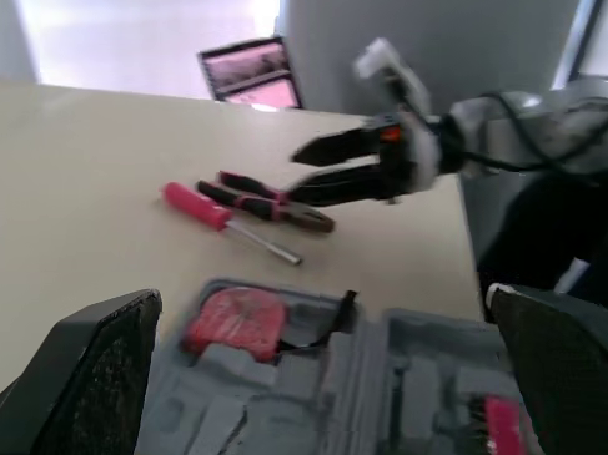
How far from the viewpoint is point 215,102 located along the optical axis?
74.5 centimetres

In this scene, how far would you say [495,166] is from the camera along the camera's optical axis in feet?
1.318

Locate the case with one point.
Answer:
(403, 438)

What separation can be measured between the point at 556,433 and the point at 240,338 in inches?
9.34

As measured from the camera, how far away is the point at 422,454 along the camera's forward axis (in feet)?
0.825

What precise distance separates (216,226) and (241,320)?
0.140m

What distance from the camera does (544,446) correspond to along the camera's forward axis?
0.274ft

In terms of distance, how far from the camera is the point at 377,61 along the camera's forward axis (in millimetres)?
377

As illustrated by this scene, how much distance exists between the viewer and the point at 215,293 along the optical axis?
33.6 cm

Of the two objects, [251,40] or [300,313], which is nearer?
[300,313]

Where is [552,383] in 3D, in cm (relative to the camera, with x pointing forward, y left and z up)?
(8.2, -4.1, -2.6)

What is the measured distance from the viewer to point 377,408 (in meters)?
0.258

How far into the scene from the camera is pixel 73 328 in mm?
72

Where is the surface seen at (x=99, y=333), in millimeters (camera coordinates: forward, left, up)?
(71, 31, -16)

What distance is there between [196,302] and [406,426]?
0.155 m

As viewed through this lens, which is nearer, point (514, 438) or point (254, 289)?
point (514, 438)

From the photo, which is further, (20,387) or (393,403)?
(393,403)
